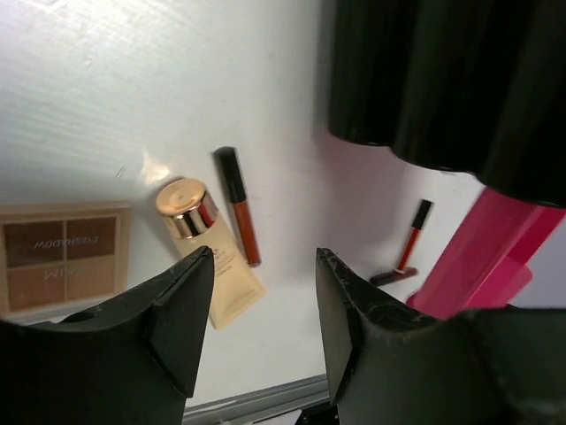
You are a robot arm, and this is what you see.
Hey, is the larger tan tube at (195,223) within 10 centimetres of your fingertips right now? Return a boolean.
Answer: true
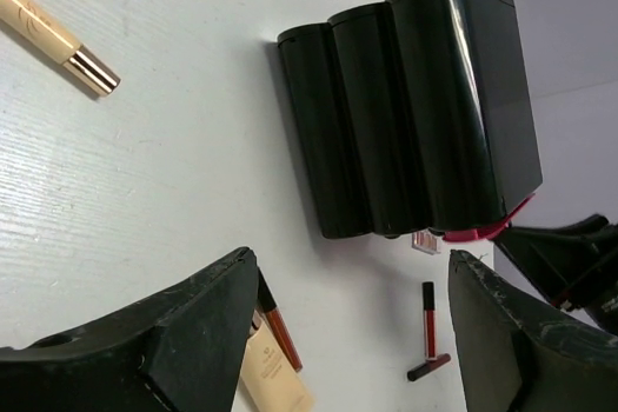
Hey, is the tan tube at (21,13) within 12 centimetres of your fingertips right now? Return a boolean.
Answer: false
